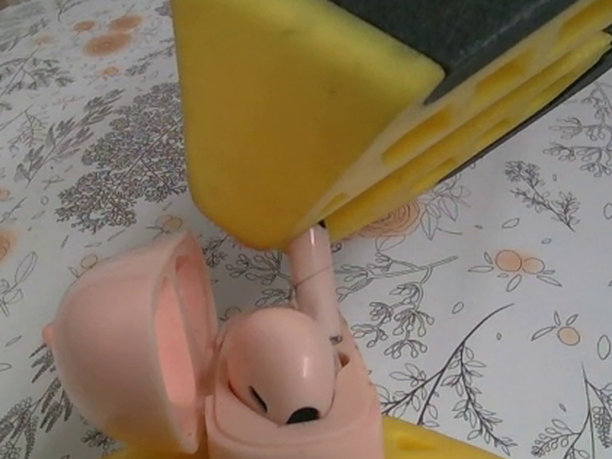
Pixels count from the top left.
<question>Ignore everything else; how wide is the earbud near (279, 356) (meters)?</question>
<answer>0.012</answer>
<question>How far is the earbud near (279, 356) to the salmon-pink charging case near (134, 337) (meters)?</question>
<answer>0.016</answer>
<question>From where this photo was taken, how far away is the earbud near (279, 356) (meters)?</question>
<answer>0.062</answer>
